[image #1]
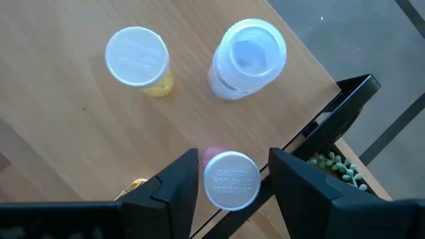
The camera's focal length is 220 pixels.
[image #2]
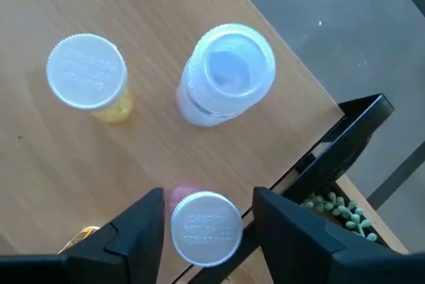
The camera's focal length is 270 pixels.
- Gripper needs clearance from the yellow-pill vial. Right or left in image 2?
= right
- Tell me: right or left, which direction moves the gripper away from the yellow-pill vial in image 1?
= right
